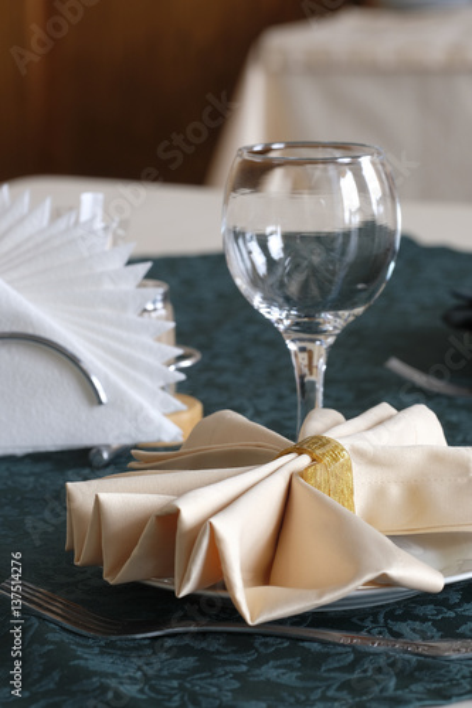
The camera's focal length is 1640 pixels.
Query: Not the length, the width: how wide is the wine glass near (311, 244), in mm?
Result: 79 mm
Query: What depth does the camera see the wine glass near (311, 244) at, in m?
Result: 0.74 m
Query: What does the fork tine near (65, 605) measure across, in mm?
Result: 4 mm
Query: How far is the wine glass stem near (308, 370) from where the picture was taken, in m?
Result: 0.80 m
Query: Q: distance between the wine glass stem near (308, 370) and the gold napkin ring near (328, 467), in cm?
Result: 12 cm
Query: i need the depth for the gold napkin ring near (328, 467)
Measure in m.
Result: 0.68 m
